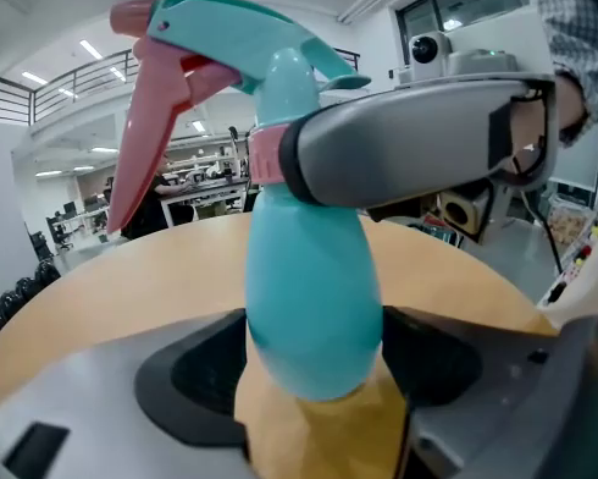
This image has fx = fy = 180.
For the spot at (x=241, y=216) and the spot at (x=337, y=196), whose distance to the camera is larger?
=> The spot at (x=241, y=216)
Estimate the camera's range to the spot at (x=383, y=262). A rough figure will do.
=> 10 inches
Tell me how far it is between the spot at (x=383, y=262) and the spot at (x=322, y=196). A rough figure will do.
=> 9 inches
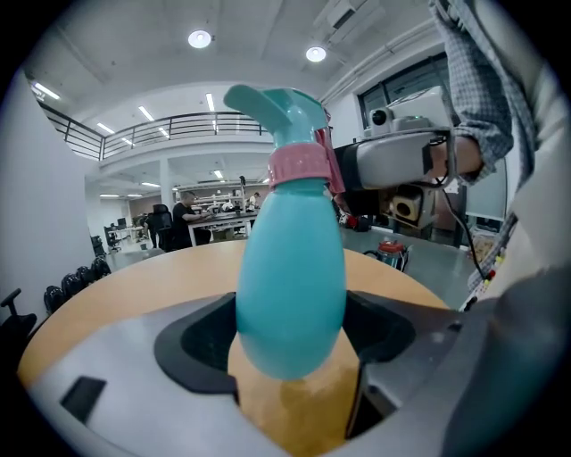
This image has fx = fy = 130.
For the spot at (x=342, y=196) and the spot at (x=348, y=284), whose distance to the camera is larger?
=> The spot at (x=348, y=284)
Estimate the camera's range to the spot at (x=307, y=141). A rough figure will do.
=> 2 inches
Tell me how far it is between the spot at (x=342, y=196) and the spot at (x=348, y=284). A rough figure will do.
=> 8 inches
